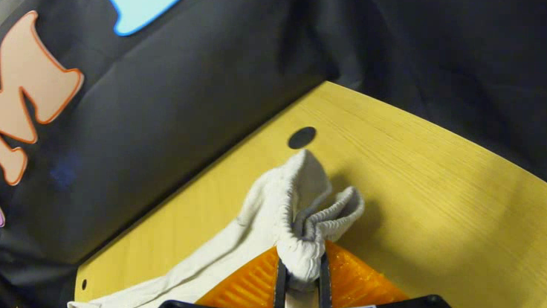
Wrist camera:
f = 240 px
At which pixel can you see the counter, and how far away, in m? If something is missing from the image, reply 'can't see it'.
[452, 199], 0.15 meters
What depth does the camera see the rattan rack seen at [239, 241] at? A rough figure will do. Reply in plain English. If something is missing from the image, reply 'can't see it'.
can't see it
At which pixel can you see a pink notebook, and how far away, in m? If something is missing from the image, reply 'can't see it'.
can't see it
